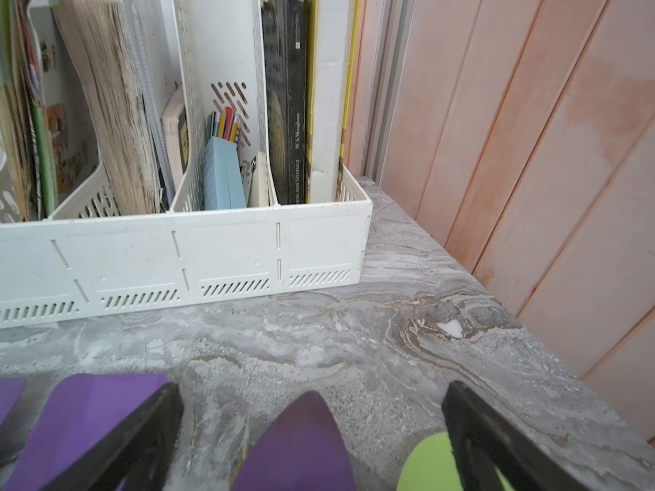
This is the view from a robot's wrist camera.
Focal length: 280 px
Measured in 3D, the distance from the point at column 447, row 326 to the point at column 95, row 266 is 0.301 metres.
The 3D distance between the point at column 122, row 299 and the point at column 54, row 219 comes to 0.076 metres.
The point at column 302, row 235 and the point at column 34, row 109 are 0.209 metres apart.
